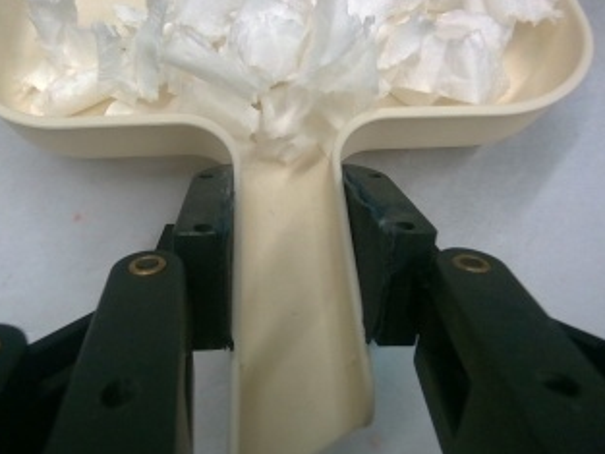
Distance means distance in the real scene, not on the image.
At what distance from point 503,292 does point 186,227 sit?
0.173 ft

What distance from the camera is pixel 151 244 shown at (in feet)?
0.422

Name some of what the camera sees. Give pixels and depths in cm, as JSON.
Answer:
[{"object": "scraps", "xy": [290, 45], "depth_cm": 9.7}]

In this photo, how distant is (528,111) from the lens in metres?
0.098

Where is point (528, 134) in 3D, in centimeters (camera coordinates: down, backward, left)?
(-3.1, -14.6, -7.5)

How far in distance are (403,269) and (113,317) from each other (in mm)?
48

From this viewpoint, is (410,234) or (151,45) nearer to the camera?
(410,234)

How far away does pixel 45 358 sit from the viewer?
60 mm

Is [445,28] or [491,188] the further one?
[491,188]

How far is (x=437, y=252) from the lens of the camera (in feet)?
0.248

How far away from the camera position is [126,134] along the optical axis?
9.3 cm

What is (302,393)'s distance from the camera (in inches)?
3.41

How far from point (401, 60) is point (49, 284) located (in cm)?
12.0

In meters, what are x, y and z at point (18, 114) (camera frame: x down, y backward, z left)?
(-0.025, -0.088, 0.064)

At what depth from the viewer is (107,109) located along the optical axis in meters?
0.106

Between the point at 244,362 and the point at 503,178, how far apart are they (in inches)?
4.08

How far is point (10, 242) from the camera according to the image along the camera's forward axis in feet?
0.412

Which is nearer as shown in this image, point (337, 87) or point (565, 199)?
point (337, 87)
